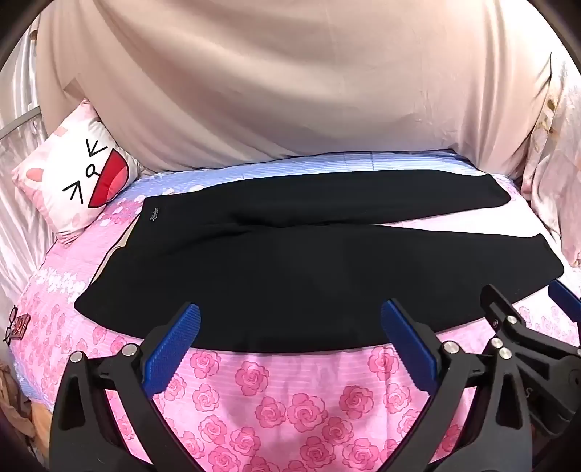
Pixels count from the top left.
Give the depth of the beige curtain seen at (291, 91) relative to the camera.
roughly 0.356 m
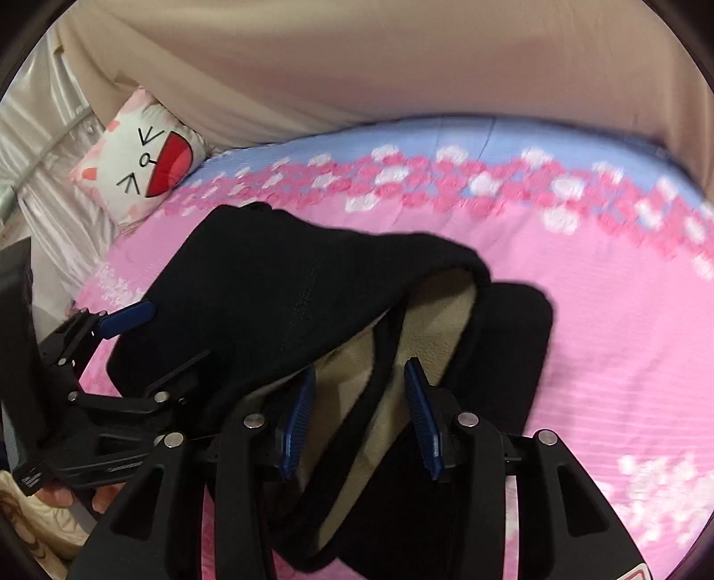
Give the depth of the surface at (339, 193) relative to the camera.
roughly 0.299 m
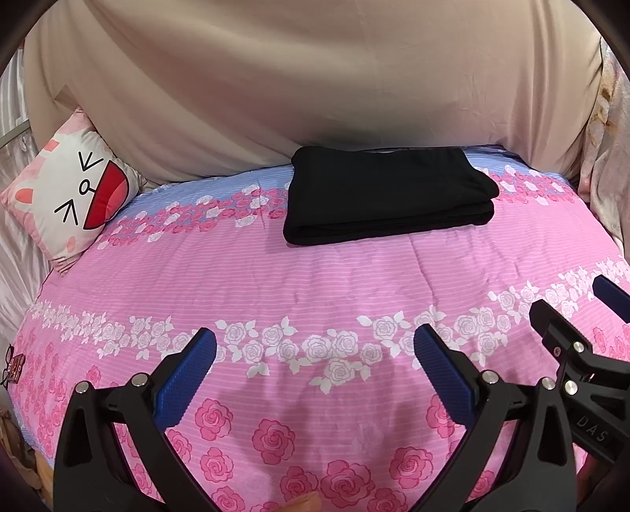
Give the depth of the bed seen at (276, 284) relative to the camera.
roughly 0.268 m
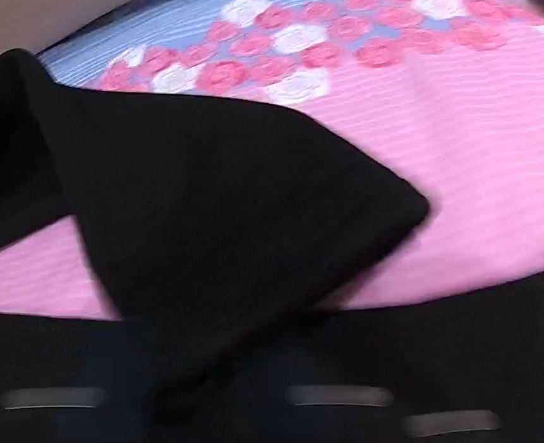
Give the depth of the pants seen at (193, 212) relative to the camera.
roughly 0.159 m
